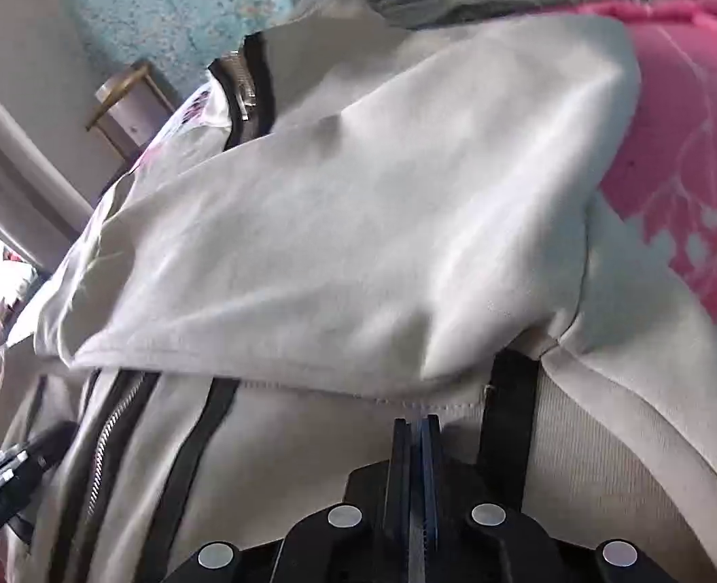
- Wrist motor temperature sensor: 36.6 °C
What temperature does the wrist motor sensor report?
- 36.6 °C
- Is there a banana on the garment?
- No, there is no banana on the garment.
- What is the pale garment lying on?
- The pale garment is lying on pink patterned fabric.
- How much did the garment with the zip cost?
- The photo can't show what the garment cost, so I can't tell.
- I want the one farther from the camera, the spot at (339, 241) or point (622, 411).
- In this photo, of the spot at (339, 241) and point (622, 411), the more distant one is the spot at (339, 241).
